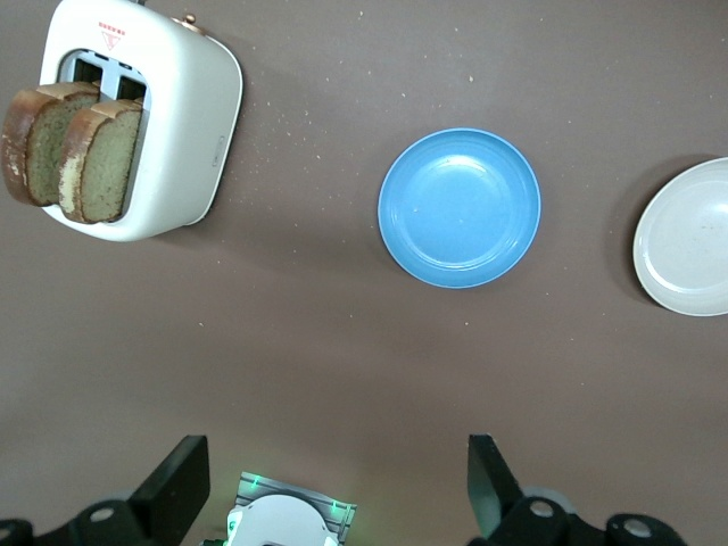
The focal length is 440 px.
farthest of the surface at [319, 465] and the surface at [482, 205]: surface at [319, 465]
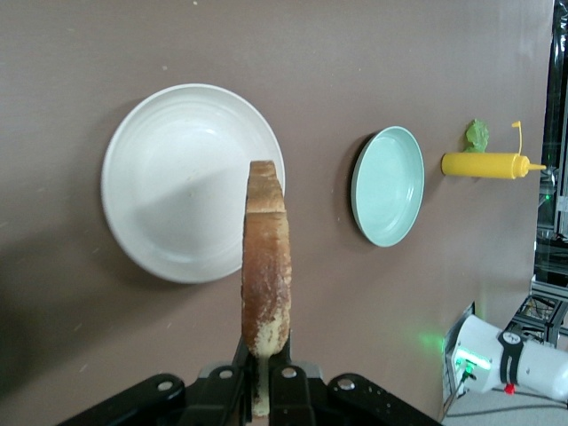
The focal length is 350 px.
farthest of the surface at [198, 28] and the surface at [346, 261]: surface at [346, 261]
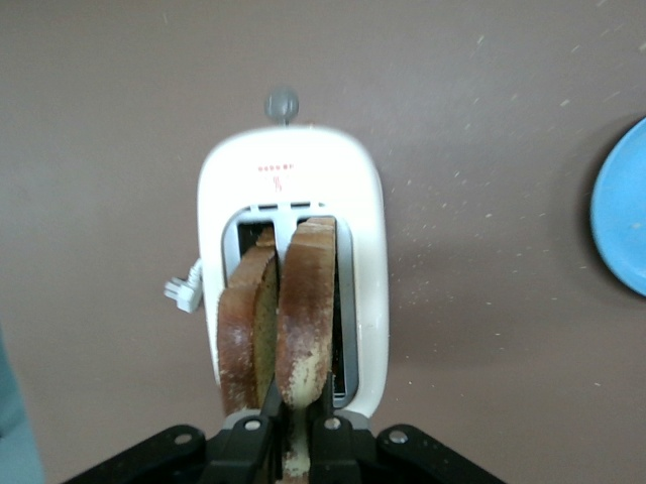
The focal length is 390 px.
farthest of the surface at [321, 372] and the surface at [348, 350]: surface at [348, 350]
